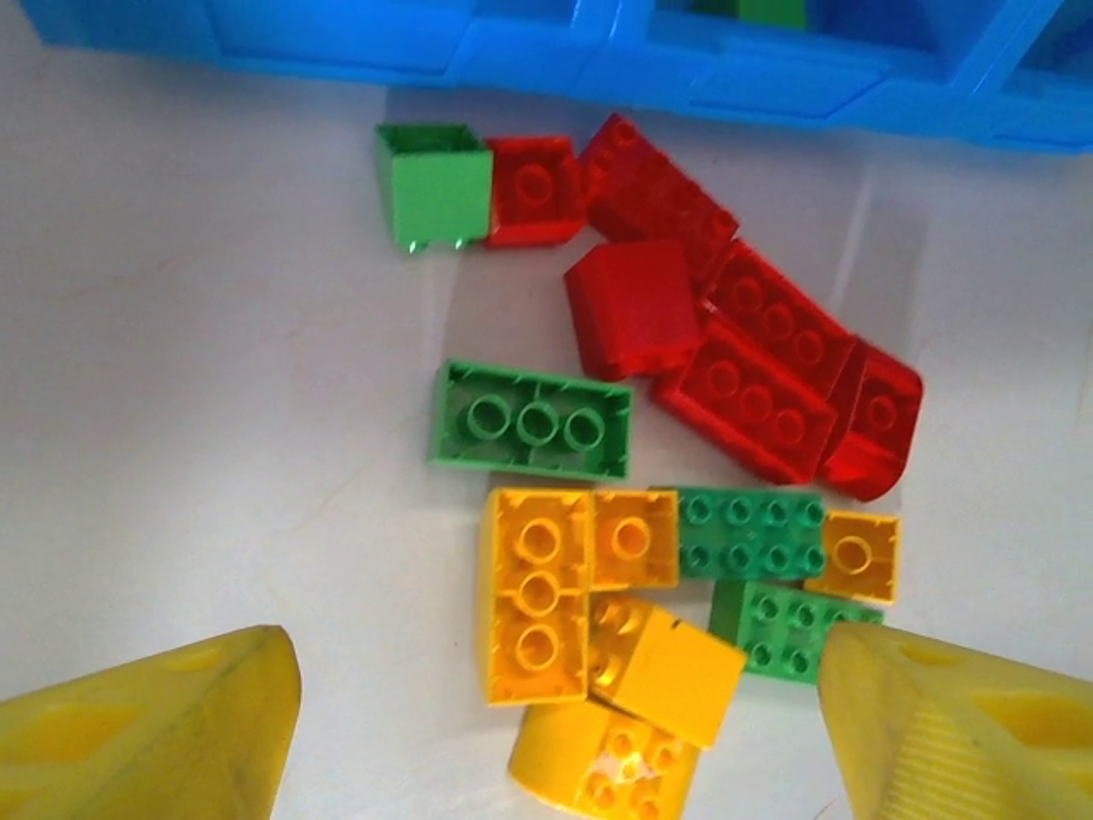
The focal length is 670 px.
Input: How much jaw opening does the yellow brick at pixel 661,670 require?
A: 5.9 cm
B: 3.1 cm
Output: B
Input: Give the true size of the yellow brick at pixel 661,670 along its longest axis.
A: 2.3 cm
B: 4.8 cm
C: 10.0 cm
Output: B
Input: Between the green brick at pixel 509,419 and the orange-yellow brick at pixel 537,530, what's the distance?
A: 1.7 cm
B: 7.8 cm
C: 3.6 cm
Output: C
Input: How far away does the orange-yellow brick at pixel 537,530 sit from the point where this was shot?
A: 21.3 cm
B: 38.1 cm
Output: A
